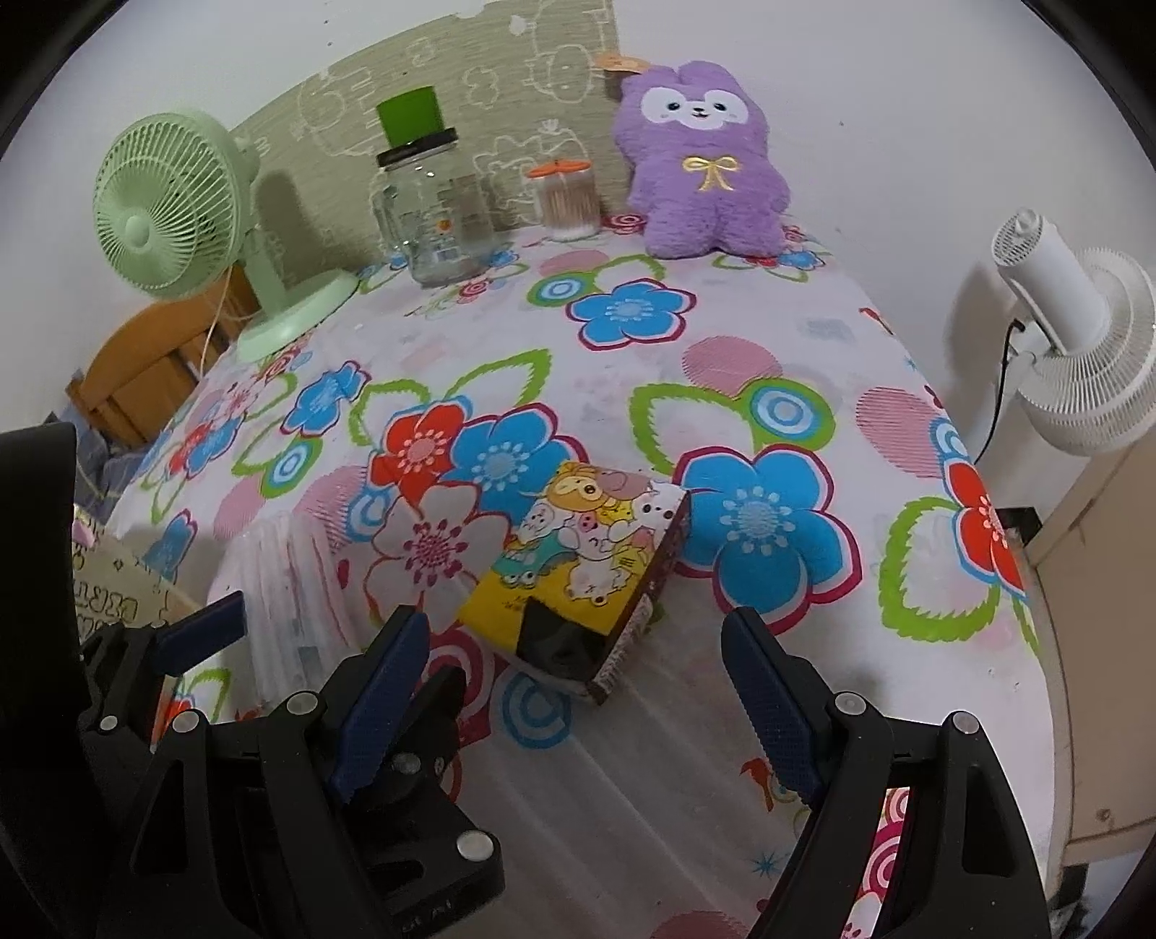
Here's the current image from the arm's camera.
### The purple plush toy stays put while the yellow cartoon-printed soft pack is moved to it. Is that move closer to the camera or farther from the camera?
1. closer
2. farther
2

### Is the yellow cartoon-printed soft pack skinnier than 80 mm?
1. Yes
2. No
1

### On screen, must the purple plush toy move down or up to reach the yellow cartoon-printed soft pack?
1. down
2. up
1

